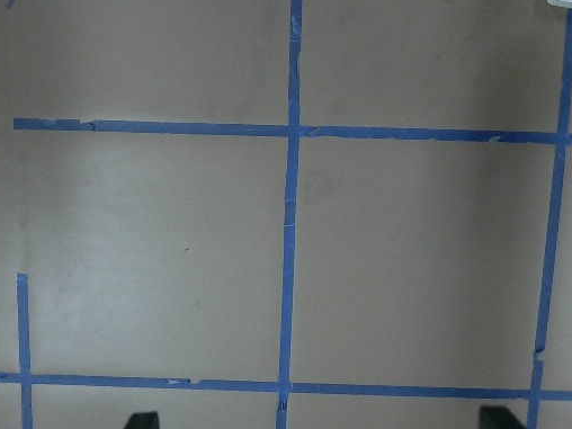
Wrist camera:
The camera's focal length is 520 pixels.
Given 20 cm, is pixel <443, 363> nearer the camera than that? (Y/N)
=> N
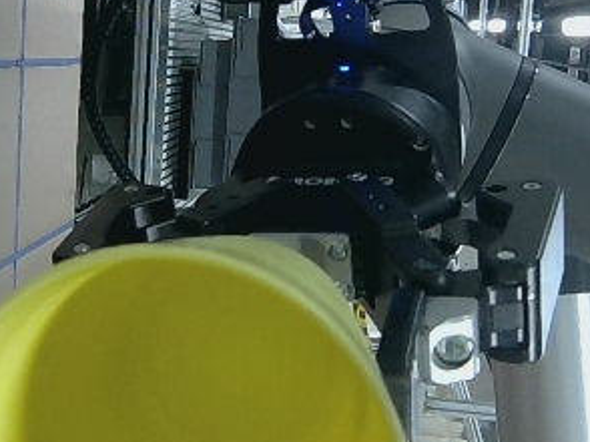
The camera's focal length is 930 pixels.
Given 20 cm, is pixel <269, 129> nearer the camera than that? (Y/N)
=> N
